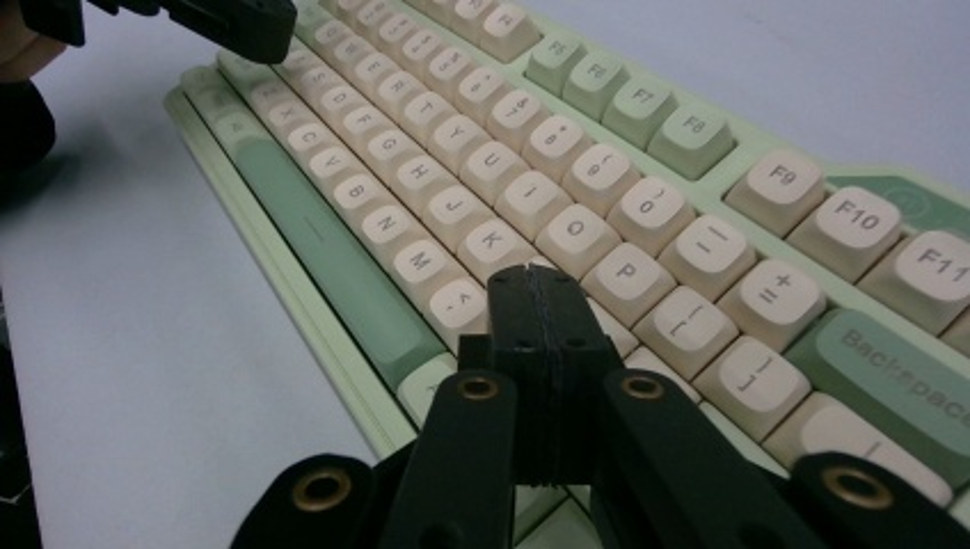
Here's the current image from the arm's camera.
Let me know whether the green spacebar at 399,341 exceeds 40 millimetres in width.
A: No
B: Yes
A
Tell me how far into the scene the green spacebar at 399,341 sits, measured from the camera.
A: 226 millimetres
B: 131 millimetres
B
